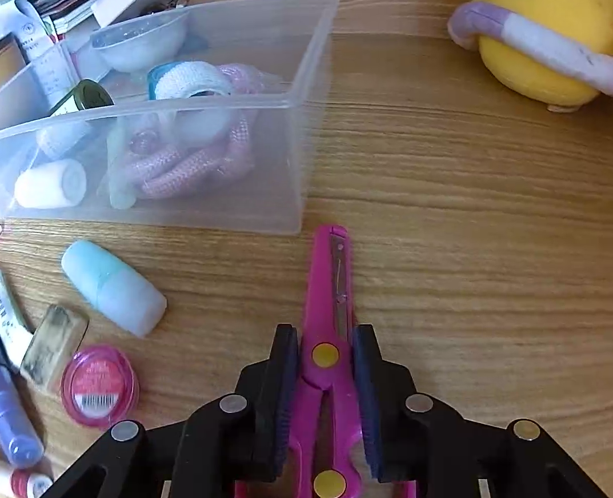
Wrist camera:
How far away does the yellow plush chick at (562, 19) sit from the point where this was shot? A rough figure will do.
I'd say 14 cm.
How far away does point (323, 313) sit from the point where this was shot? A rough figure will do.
I'd say 12 cm.
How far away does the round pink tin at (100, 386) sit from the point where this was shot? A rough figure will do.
I'd say 11 cm.
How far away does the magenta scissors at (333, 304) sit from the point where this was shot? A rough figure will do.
I'd say 12 cm.
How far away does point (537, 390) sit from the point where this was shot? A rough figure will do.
I'd say 11 cm.
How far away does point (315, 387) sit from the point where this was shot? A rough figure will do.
I'd say 10 cm.
